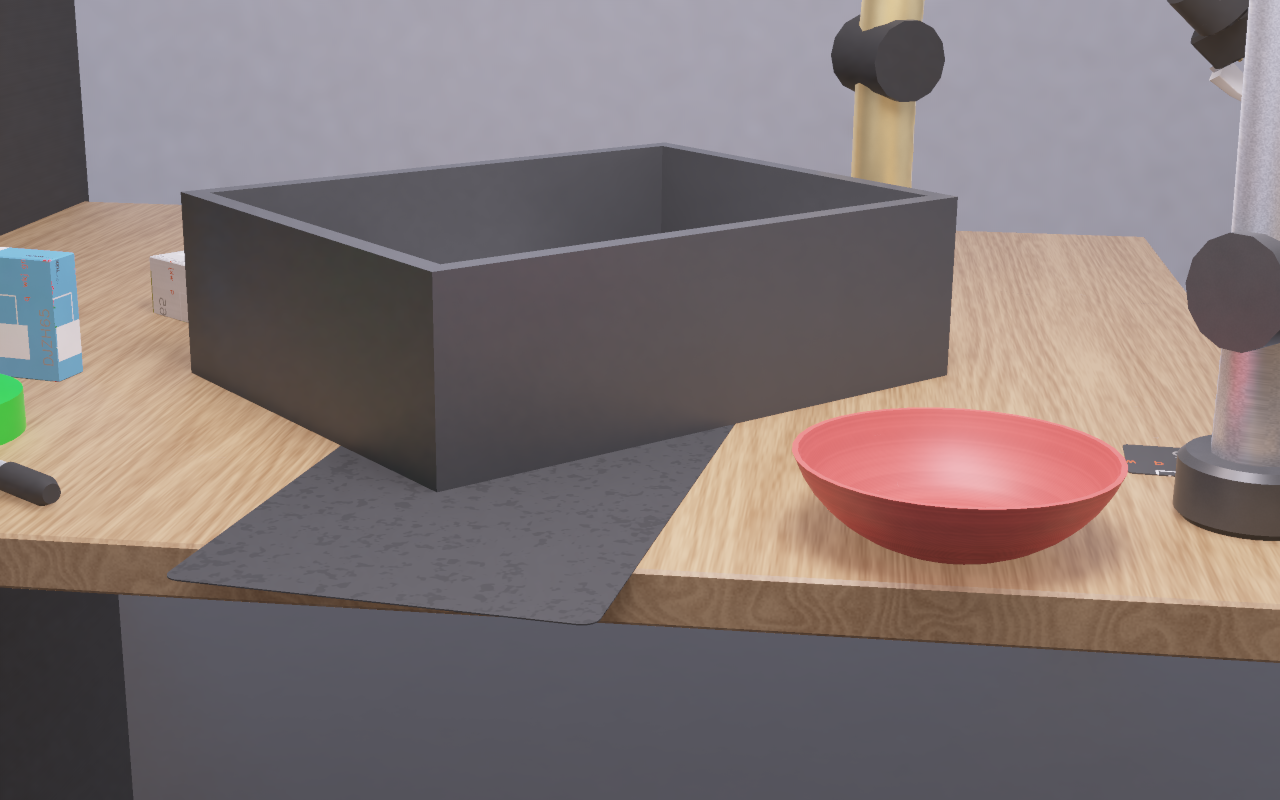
[request] depth of point x=838, y=497
Measure in m. Just the number.
[reply] 0.854
[request] Which of these two is further from the camera: the plug at x=28, y=484, point x=1063, y=418?
[reply] point x=1063, y=418
[request] Give the depth of point x=1035, y=55 relative to the camera. Measure in m. Just the number.
[reply] 4.087
[request] Find which of point x=1028, y=287 and the bowl at x=958, y=476 lies farther from the camera.
[reply] point x=1028, y=287
